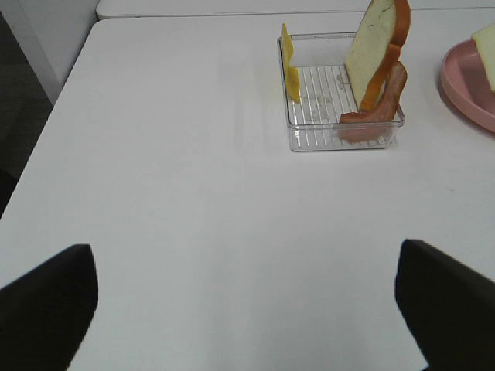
lateral correction for the bread slice at (380,38): right
in-hand camera vertical offset from the gripper's centerline to the bread slice at (380,38) (inches): up by 2.2
